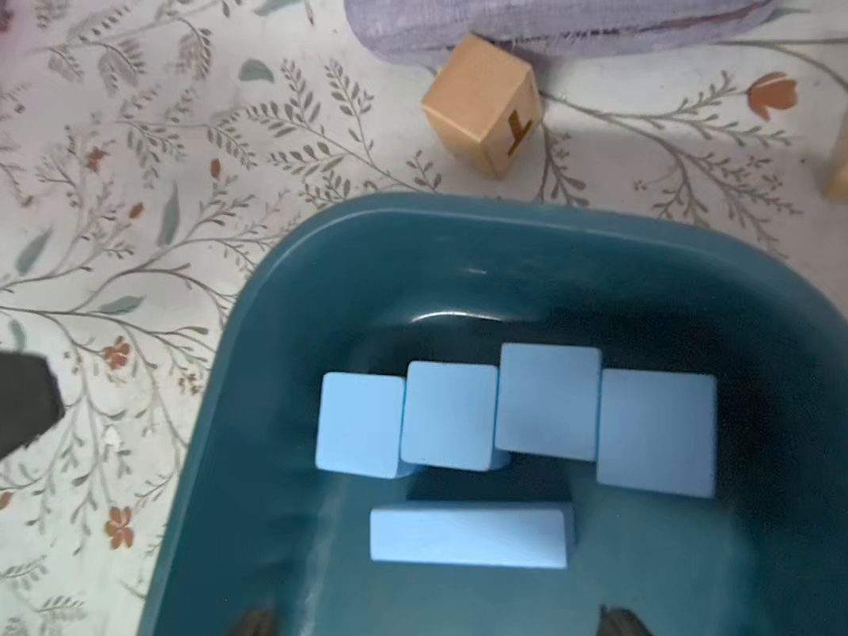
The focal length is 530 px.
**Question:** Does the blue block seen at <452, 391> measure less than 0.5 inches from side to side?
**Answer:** no

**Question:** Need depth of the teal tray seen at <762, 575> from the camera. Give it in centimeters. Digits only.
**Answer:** 14.8

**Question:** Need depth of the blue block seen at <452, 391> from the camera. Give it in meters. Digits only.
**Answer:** 0.165

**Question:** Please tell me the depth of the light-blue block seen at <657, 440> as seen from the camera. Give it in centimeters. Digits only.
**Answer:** 14.5

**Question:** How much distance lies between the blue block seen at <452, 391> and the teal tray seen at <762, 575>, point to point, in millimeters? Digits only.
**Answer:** 100

